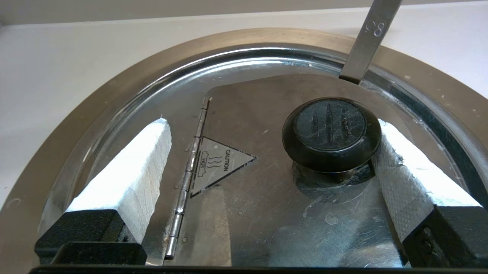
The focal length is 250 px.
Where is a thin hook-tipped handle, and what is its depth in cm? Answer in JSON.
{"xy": [371, 42], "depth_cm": 15.8}
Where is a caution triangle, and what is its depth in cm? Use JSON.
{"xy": [219, 163], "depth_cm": 13.4}
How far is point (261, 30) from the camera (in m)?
0.22
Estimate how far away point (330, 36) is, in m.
0.20
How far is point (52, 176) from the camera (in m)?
0.14
